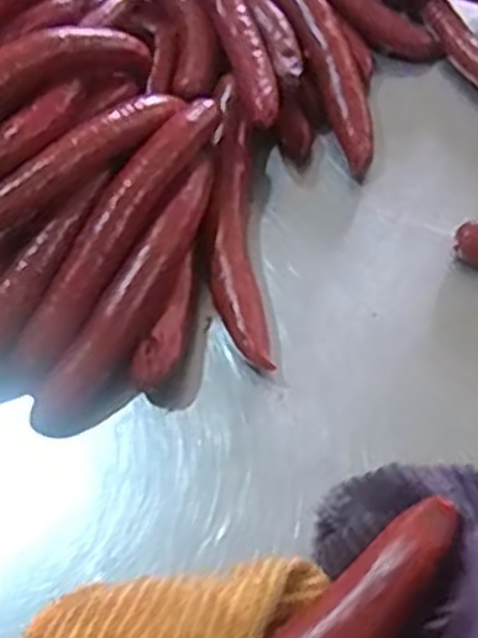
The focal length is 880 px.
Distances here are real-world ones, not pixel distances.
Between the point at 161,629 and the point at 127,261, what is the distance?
37.4cm

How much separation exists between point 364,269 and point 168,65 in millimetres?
267

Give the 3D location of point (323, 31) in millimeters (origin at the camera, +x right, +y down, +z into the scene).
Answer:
(80, -268, 816)

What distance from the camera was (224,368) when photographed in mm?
745

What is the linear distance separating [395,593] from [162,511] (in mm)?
326

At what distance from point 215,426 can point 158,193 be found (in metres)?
0.197

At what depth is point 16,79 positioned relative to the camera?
0.688 meters

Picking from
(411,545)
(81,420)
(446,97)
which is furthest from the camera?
(446,97)

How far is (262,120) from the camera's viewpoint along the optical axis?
0.768 m

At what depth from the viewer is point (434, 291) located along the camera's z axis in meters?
0.775

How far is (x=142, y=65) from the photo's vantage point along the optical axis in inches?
30.17

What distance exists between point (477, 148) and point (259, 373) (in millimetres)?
320

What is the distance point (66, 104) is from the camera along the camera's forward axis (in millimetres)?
709

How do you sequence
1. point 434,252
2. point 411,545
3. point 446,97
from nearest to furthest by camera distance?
1. point 411,545
2. point 434,252
3. point 446,97

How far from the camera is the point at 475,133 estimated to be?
85.1 cm

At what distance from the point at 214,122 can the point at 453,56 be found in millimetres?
262

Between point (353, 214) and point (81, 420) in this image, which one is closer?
point (81, 420)

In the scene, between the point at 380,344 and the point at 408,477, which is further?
the point at 380,344

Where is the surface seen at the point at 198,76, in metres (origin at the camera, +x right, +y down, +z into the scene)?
(-0.037, -0.222, 0.808)

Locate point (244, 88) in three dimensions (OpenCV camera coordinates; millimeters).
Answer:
(6, -204, 780)

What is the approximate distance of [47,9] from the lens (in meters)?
0.730

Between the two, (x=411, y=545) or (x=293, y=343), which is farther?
(x=293, y=343)

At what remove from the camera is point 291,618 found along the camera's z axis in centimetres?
42.6
